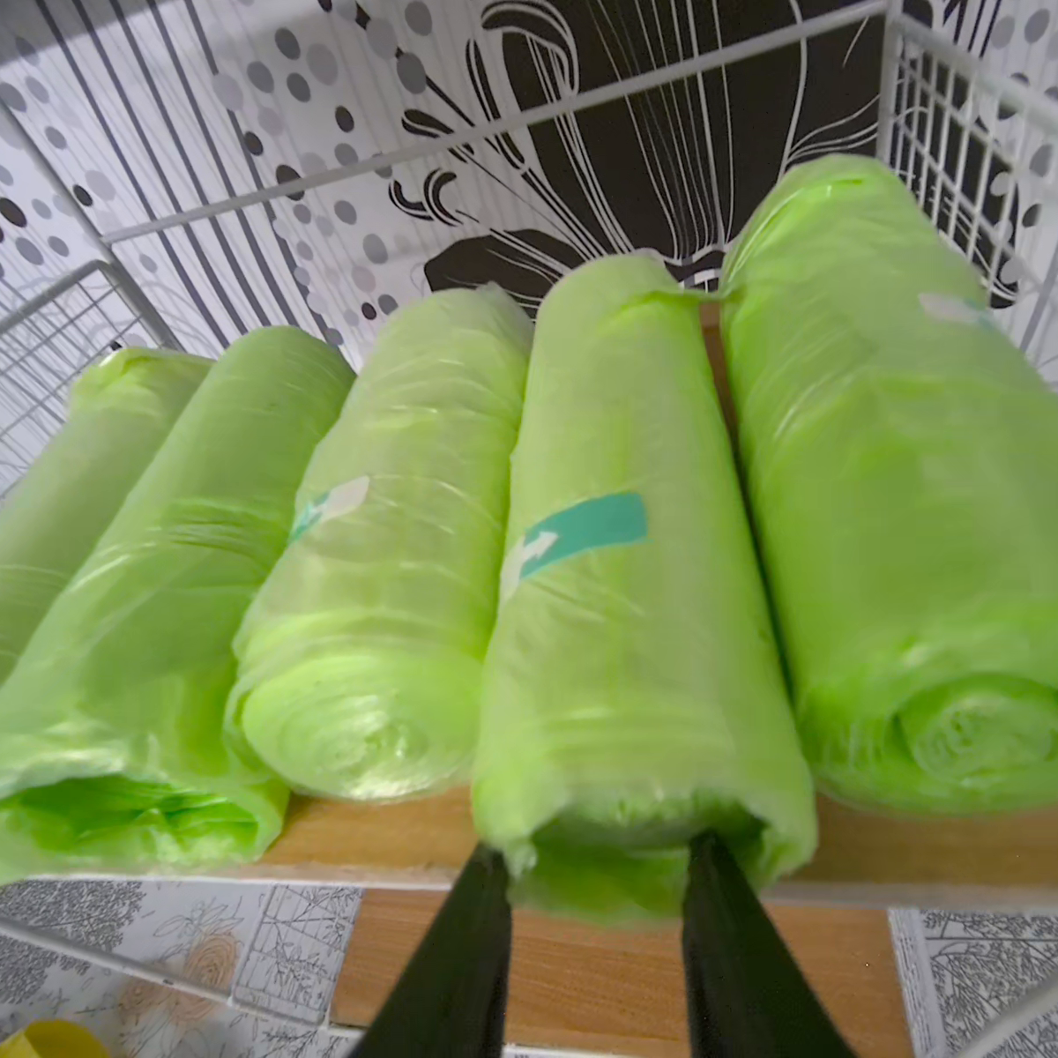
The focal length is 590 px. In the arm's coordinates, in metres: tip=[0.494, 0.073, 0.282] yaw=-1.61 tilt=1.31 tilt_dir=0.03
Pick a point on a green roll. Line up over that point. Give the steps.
Green roll: pixel (619, 584)
Where the gripper would land: (601, 867)
Error right in the image ~ 0.011 m
Error up in the image ~ 0.020 m
Image right, in the arm's axes = (cos(yaw), sin(yaw)) = (cos(-1.61), sin(-1.61)) = (-0.039, -0.999)
Image up, in the arm's axes = (-sin(yaw), cos(yaw)) = (0.999, -0.039)
Move = error right * image right + error up * image up = 0.011 * (-0.039, -0.999) + 0.020 * (0.999, -0.039) = (0.020, -0.012) m
New position = tip + move = (0.494, 0.073) + (0.020, -0.012) = (0.514, 0.061) m
Length of the move = sqrt(0.020**2 + (-0.012)**2) = 0.023 m
Lined up before moving (within 0.02 m)? 0.023 >= 0.02, so no
